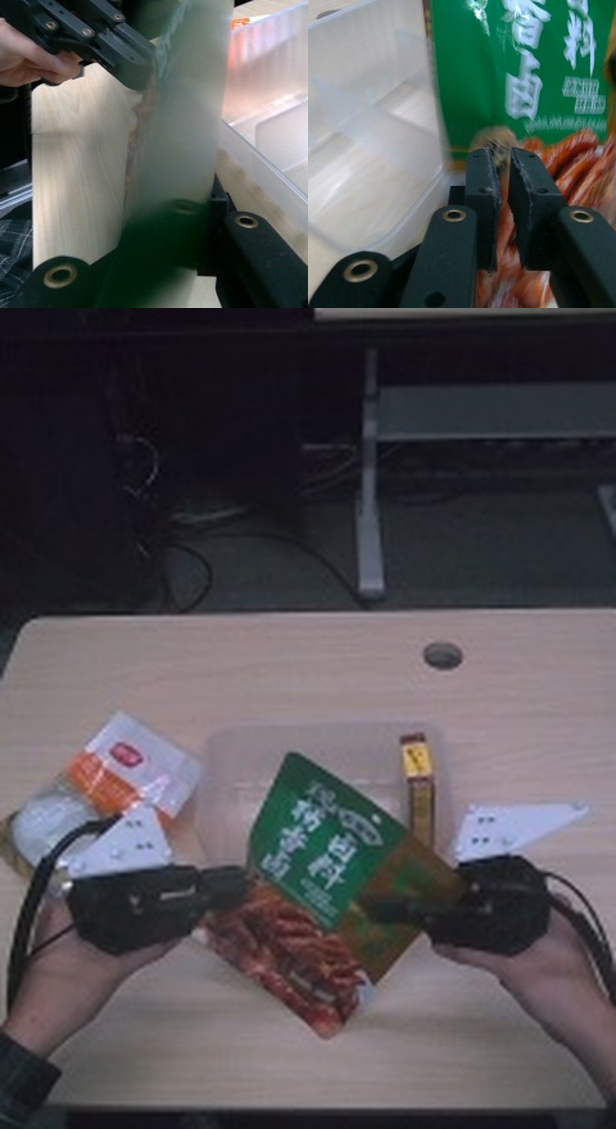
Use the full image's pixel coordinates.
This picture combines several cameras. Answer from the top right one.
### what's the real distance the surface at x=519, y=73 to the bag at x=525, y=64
0.6 centimetres

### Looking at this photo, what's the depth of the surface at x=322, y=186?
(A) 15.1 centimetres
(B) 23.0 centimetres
(B) 23.0 centimetres

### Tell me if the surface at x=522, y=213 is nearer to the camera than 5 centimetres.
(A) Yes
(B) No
(B) No

